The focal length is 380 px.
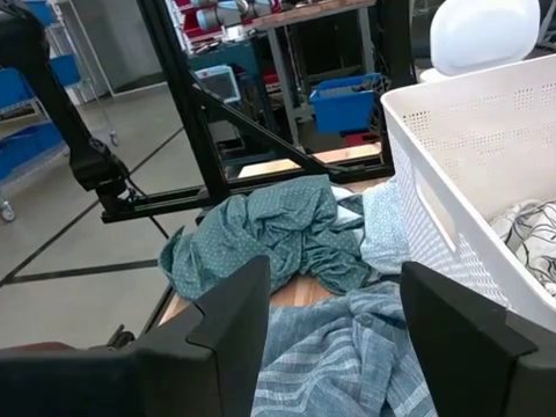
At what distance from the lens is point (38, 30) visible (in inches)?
24.71

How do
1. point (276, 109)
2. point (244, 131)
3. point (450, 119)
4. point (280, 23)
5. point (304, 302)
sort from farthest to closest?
point (276, 109)
point (280, 23)
point (244, 131)
point (304, 302)
point (450, 119)

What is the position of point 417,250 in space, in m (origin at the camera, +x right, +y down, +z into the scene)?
(0.135, 0.041, 0.353)

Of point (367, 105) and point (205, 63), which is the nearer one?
point (367, 105)

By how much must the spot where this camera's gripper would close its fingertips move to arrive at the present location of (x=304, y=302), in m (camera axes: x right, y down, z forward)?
(0.015, 0.098, 0.357)

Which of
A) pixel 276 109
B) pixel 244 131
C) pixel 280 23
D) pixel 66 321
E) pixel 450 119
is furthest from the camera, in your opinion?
pixel 276 109

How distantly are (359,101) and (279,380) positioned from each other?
1.956 metres

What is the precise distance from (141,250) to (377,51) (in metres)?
2.000

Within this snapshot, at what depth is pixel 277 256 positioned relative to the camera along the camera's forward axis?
496 millimetres

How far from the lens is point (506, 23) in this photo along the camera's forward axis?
4.770ft

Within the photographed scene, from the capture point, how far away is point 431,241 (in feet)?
0.914

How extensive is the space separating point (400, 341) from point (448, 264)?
8.0 centimetres

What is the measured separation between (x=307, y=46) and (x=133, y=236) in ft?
6.833

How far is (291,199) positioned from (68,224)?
2.894m

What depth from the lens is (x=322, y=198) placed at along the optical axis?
533 mm

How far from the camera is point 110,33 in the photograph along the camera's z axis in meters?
4.860

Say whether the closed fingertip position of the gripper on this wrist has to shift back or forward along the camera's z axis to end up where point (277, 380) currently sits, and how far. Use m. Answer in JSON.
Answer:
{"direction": "forward", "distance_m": 0.185}

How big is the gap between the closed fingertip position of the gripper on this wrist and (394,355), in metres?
0.196

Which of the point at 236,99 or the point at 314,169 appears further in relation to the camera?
the point at 236,99

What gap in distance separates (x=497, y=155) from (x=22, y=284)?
2.625 m

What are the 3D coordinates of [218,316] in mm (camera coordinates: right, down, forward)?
(-11, 20, 69)

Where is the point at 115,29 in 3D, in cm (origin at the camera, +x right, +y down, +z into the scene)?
(-204.2, -225.4, 485.5)

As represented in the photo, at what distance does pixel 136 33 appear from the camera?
491.4 cm

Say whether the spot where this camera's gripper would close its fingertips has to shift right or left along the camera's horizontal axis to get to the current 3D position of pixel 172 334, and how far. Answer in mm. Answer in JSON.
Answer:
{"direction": "left", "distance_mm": 36}

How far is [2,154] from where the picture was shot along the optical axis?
11.633 feet

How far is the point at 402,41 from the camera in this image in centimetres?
55.6
